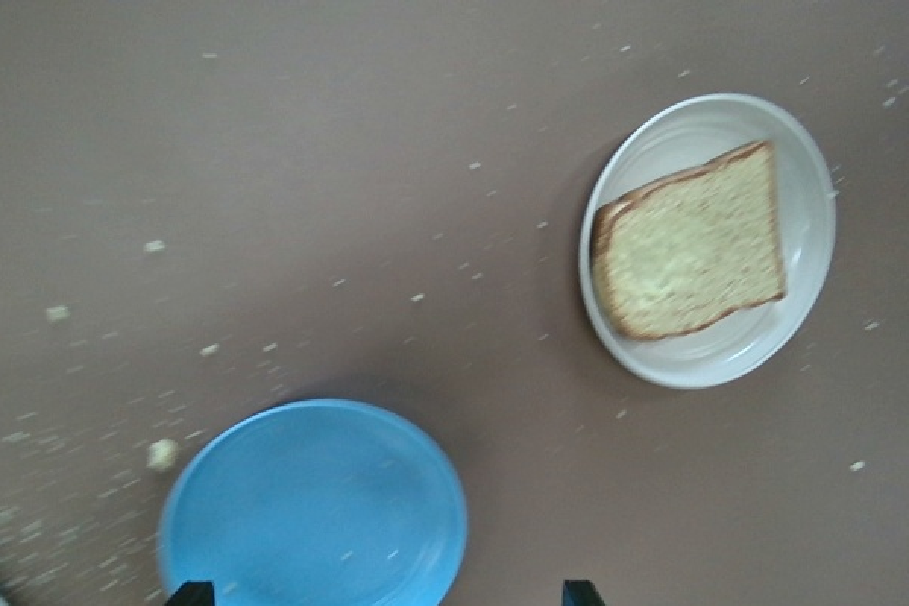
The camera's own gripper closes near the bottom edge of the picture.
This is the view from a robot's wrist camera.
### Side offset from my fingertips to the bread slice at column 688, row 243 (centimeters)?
right: 18.9 cm

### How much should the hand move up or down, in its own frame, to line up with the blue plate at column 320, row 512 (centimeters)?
down: 5.6 cm

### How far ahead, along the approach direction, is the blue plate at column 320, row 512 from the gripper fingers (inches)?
about 9.3 in

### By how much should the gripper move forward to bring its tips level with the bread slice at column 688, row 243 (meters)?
about 0.252 m

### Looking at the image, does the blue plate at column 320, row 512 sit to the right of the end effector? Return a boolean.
false

